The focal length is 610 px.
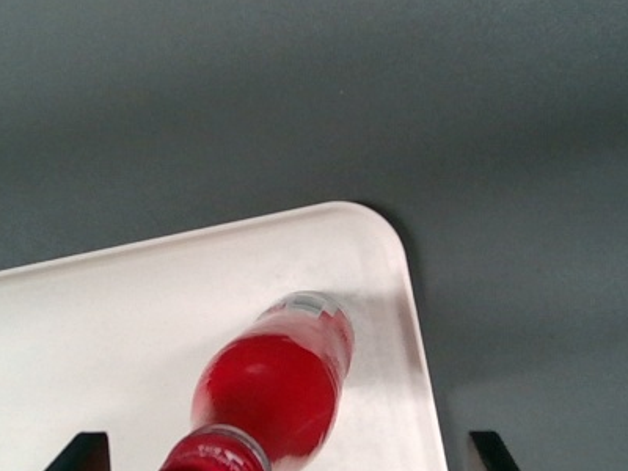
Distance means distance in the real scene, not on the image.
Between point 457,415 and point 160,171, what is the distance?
20.3 cm

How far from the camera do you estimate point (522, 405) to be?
31.2 cm

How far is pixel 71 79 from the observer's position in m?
0.326

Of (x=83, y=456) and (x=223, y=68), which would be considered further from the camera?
(x=223, y=68)

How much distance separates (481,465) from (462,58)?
0.769 ft

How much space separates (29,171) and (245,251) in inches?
5.02

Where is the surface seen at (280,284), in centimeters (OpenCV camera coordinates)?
(-1.8, 2.6, 32.0)

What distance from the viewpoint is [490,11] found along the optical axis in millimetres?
304

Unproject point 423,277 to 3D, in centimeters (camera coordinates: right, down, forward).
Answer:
(5.7, 2.2, 31.4)

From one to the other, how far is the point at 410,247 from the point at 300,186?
6.5 centimetres

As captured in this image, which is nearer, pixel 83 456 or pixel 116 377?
pixel 83 456

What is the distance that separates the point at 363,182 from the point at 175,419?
0.535ft

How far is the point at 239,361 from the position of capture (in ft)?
0.660

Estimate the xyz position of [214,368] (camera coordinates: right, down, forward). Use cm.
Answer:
(-3.4, 4.5, 20.7)

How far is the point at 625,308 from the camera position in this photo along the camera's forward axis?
0.305 meters

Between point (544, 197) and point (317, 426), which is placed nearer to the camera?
point (317, 426)

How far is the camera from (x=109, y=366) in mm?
331

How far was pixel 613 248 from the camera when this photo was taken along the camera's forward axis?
0.997 feet

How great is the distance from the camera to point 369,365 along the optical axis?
0.315 m

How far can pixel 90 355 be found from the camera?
33.2 centimetres

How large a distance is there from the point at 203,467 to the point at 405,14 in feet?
0.808

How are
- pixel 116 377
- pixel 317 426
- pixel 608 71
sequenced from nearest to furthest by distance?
pixel 317 426, pixel 608 71, pixel 116 377

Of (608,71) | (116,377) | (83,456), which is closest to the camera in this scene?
(83,456)
